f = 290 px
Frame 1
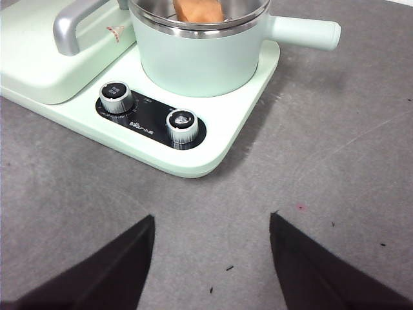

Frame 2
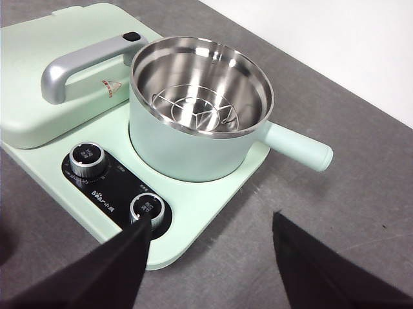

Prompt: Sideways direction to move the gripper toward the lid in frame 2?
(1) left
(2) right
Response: 1

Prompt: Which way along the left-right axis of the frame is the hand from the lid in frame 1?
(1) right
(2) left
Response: 1

